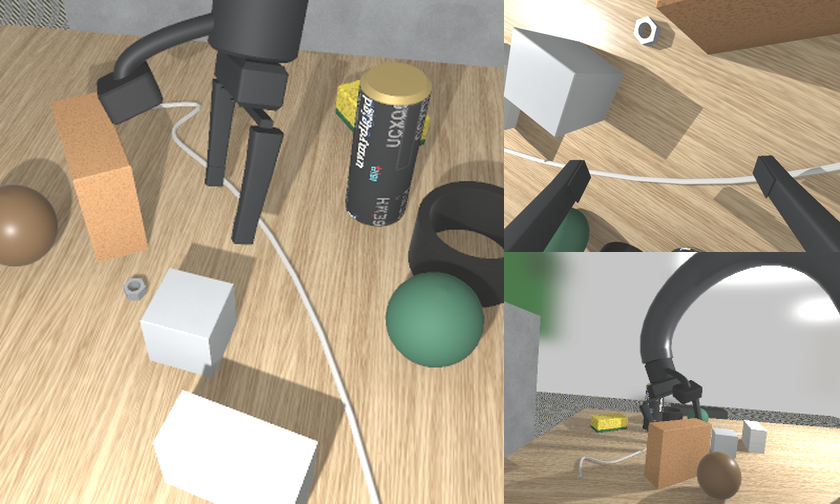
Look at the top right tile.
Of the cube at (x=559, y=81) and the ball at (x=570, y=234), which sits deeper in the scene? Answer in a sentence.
Of the cube at (x=559, y=81) and the ball at (x=570, y=234), the one farther from the camera is the ball.
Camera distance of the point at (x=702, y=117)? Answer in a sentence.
The z-distance from the camera to the point at (x=702, y=117) is 13.3 cm.
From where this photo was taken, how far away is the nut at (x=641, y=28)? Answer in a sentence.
From the viewpoint of this photo, the nut at (x=641, y=28) is 12.5 cm away.
